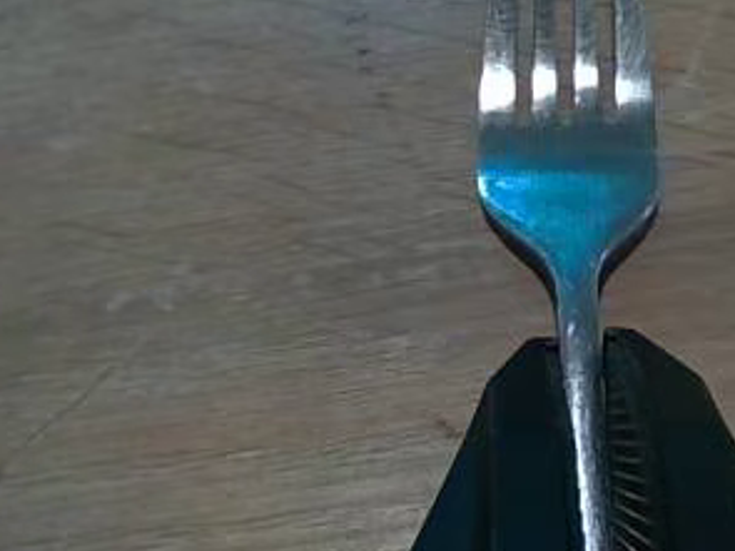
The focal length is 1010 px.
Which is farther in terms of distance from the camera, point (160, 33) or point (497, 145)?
point (160, 33)

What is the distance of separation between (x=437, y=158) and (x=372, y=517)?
1.87 inches

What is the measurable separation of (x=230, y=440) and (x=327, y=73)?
0.176 ft

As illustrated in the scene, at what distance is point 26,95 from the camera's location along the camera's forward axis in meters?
0.15

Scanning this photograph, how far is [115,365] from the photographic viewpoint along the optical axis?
0.12 m

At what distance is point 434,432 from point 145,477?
0.108ft

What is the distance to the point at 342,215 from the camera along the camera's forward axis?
0.428ft

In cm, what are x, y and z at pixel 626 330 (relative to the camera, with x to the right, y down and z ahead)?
(2.5, 0.5, 9.7)

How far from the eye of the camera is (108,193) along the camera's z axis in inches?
5.39

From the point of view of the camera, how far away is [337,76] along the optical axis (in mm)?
141

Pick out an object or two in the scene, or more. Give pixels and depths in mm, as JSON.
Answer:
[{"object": "silver fork", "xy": [566, 128], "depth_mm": 114}]

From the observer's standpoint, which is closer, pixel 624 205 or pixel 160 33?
pixel 624 205

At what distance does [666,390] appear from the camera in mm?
88

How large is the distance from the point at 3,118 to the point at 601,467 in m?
0.10

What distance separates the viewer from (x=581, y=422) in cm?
9.4

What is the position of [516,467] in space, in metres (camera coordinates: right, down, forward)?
(0.012, 0.015, 0.081)

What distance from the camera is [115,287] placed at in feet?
0.42
